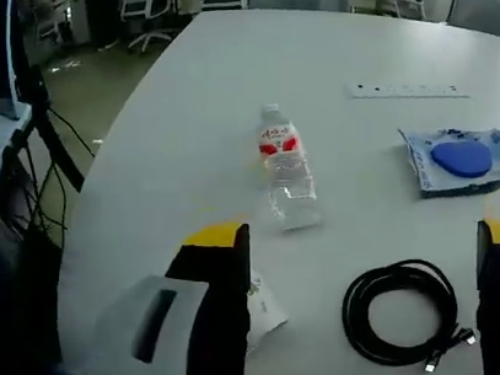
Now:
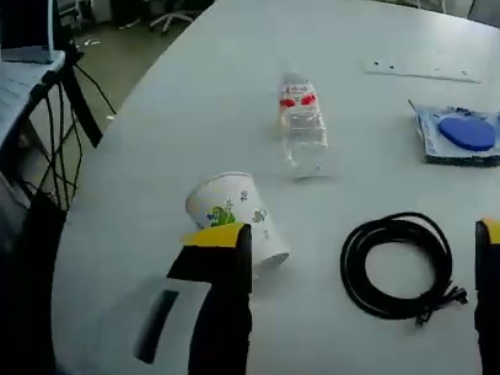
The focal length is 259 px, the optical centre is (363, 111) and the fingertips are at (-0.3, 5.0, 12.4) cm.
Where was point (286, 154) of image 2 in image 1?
[272, 204]
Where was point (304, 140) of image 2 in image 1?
[290, 190]
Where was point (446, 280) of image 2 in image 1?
[452, 324]
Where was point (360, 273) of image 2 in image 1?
[363, 323]
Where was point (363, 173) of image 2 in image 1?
[356, 219]
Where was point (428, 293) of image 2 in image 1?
[434, 338]
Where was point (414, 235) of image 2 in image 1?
[418, 281]
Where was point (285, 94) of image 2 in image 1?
[265, 137]
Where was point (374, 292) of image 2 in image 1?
[378, 341]
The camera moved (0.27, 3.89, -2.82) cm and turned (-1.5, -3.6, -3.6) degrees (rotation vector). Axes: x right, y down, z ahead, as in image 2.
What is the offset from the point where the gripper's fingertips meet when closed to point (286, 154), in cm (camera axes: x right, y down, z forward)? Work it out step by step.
In image 1: (272, 204)
Lens distortion: too large to triangulate
Depth by eye ≈ 28.2 cm
Right of the camera ≈ -8.7 cm
Down from the camera ≈ 4.9 cm
From the fingertips = (right, down, depth) - fingertips = (-8.7, 4.9, 28.2) - (-0.3, 5.0, 12.4) = (-8.4, -0.1, 15.8) cm
Is that point where the fingertips would close? no
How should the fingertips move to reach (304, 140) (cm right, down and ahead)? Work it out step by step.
In image 1: (290, 190)
Lens distortion: too large to triangulate
Depth by eye ≈ 26.8 cm
Right of the camera ≈ -6.3 cm
Down from the camera ≈ 3.1 cm
From the fingertips = (right, down, depth) - fingertips = (-6.3, 3.1, 26.8) - (-0.3, 5.0, 12.4) = (-6.0, -1.9, 14.4) cm
Is that point where the fingertips would close? no
